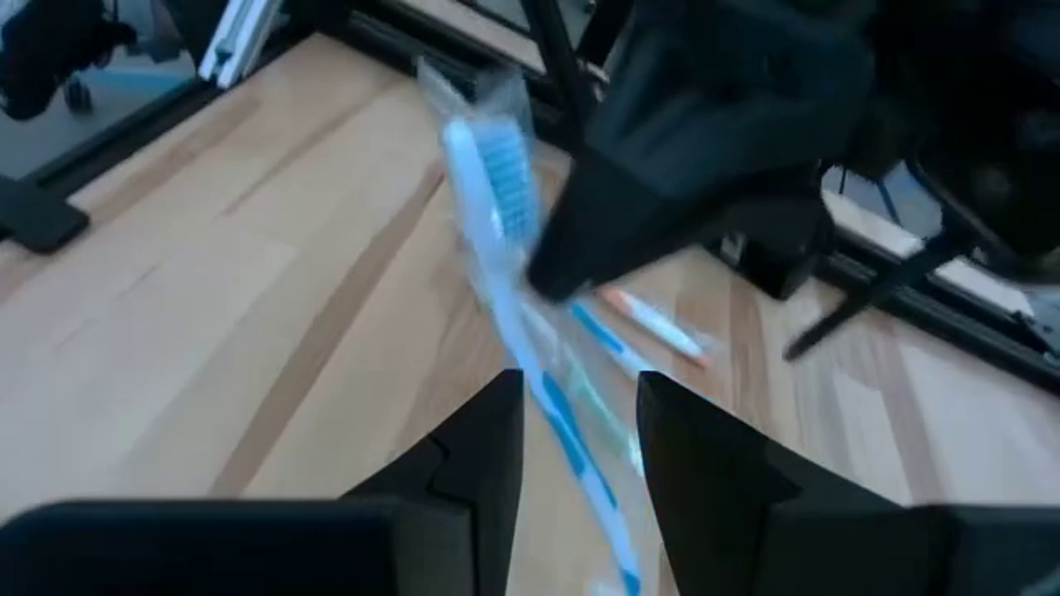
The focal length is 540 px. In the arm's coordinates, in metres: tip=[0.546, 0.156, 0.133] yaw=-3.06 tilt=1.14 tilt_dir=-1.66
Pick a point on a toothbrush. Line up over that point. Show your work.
Toothbrush: at (484, 192)
Where the gripper would land: (426, 583)
Error right in the picture ≈ -0.028 m (measured in the arm's xy plane; from this camera angle, the point appears right of the landing spot)
Error up in the picture ≈ 0.030 m
Picture right, in the arm's axes = (cos(yaw), sin(yaw)) = (cos(-3.06), sin(-3.06)) = (-0.997, -0.082)
Picture up, in the arm's axes = (-sin(yaw), cos(yaw)) = (0.082, -0.997)
Move = error right × picture right + error up × picture up = -0.028 × (-0.997, -0.082) + 0.030 × (0.082, -0.997) = (0.030, -0.028) m
New position = tip + move = (0.546, 0.156) + (0.030, -0.028) = (0.576, 0.128) m
Distance to move = √(0.030² + (-0.028)²) = 0.041 m
Lined up before moving (within 0.02 m)? 0.041 ≥ 0.02, so no
